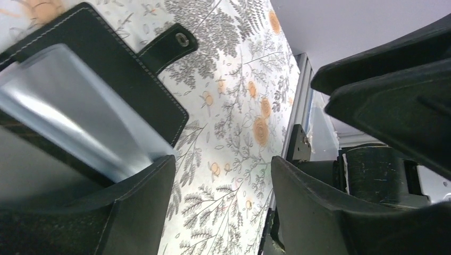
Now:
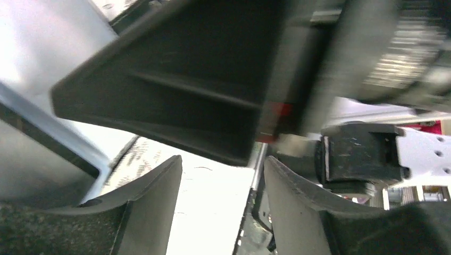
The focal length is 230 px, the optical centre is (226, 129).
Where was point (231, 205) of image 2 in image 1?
[251, 226]
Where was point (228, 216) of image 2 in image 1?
[248, 237]
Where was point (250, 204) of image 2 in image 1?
[269, 225]
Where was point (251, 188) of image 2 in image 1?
[270, 209]
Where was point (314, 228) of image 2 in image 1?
on the gripper
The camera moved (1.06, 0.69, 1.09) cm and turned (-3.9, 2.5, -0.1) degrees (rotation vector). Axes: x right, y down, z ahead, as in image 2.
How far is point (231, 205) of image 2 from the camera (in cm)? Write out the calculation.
Match in image 1: (251, 226)
Lens distortion: small
With the camera's turn undone = (251, 226) rotated by (3.9, -2.5, 0.1) degrees = (240, 208)
Shift in x = 240 - 231 = 9 px, too small to triangulate
Depth by eye ≈ 25.0 cm
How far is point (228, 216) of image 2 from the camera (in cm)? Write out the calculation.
Match in image 1: (248, 237)
Lens distortion: small
With the camera's turn undone = (248, 237) rotated by (3.9, -2.5, 0.1) degrees = (237, 218)
Shift in x = 237 - 228 = 9 px, too small to triangulate
Depth by eye ≈ 24.3 cm
